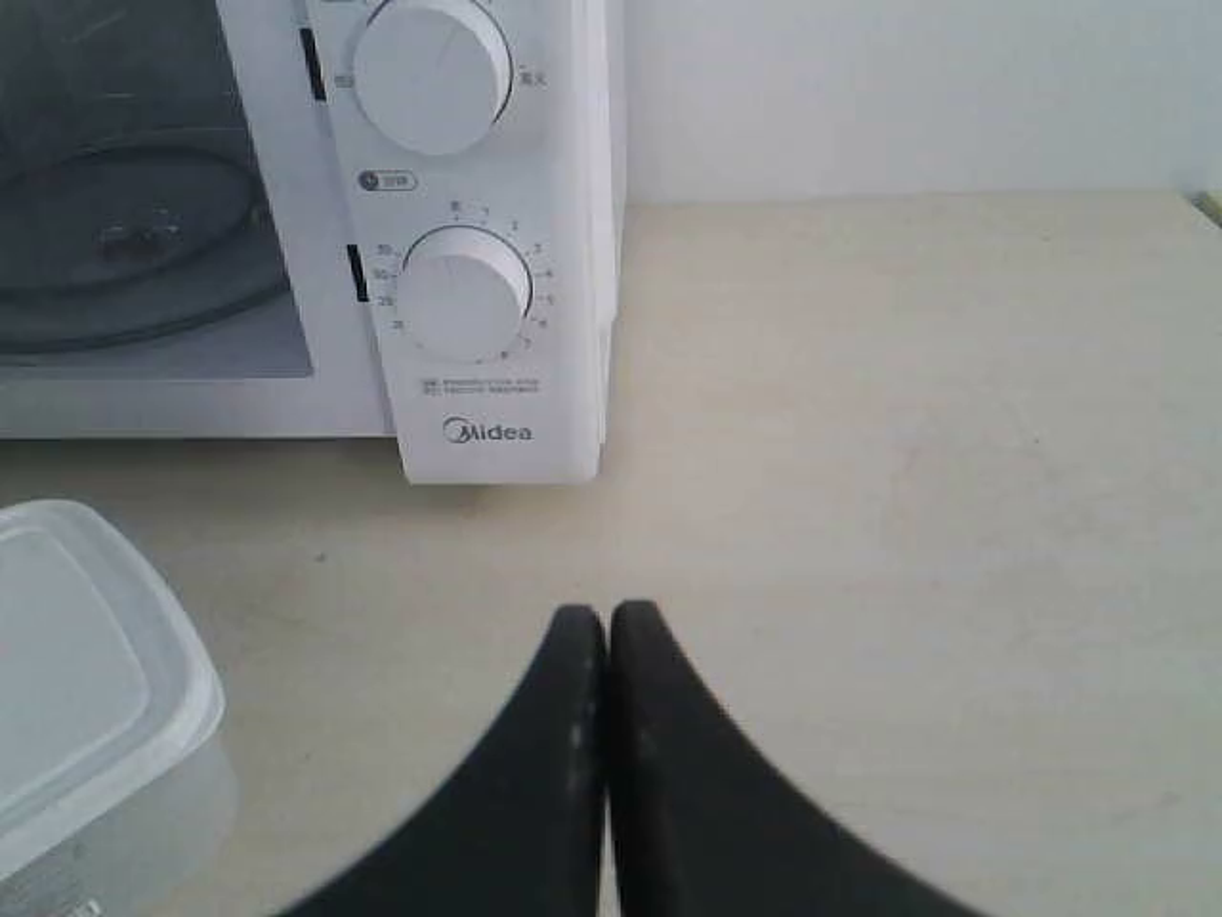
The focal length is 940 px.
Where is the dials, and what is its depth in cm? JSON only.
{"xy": [463, 291], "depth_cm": 32.7}
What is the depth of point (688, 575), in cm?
37.6
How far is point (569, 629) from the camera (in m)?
0.11
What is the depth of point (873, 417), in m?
0.46
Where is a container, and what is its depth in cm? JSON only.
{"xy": [88, 686], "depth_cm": 26.4}
